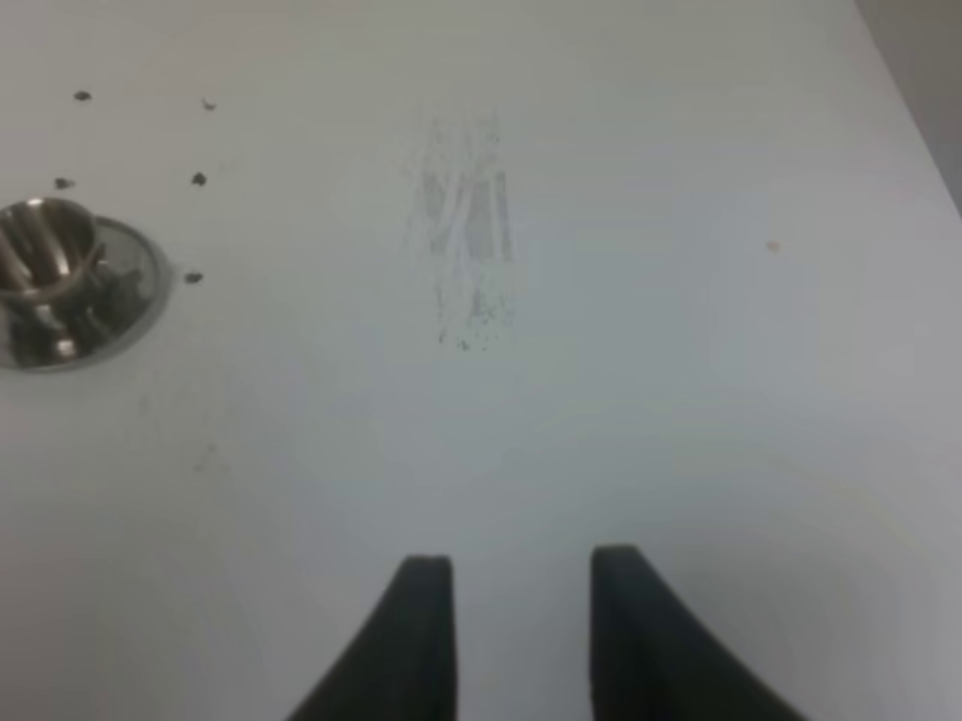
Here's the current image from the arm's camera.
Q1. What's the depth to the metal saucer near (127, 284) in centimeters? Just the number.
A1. 43.8

